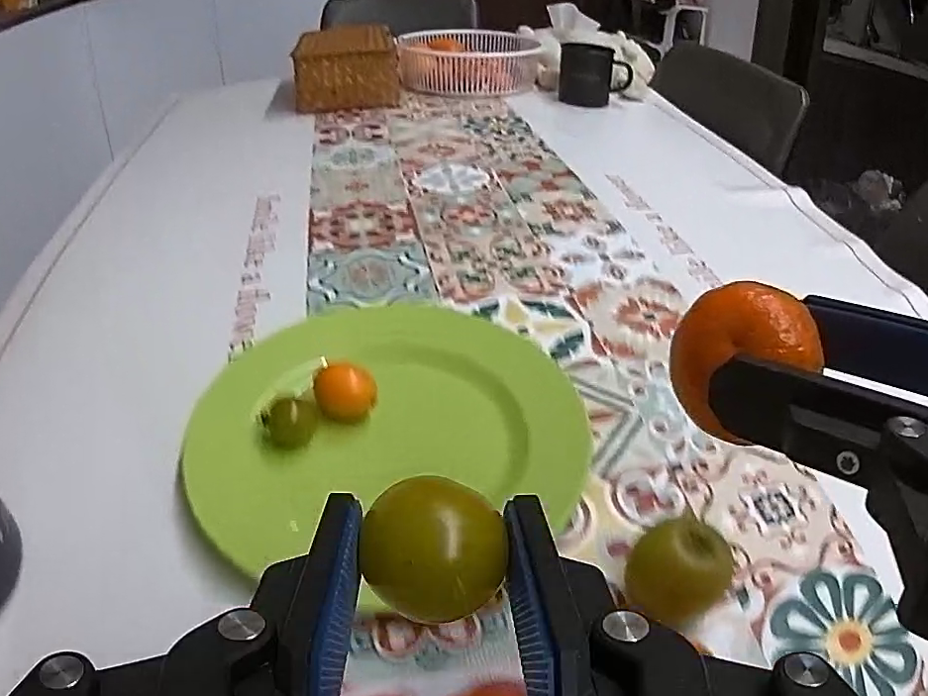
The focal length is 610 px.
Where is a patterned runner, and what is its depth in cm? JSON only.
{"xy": [436, 201], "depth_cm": 58.6}
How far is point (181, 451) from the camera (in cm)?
33.4
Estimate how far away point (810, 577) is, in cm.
25.7
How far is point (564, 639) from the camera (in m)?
0.08
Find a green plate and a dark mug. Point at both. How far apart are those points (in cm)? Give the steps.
Green plate: pixel (474, 406), depth ≈ 35.4 cm
Dark mug: pixel (584, 62), depth ≈ 83.5 cm
Offset in the image plane ≈ 52.4 cm
Depth offset = 83.5 - 35.4 = 48.1 cm
Total distance = √(offset in the image plane² + depth offset²) = √(52.4² + 48.1²) = 71.1 cm
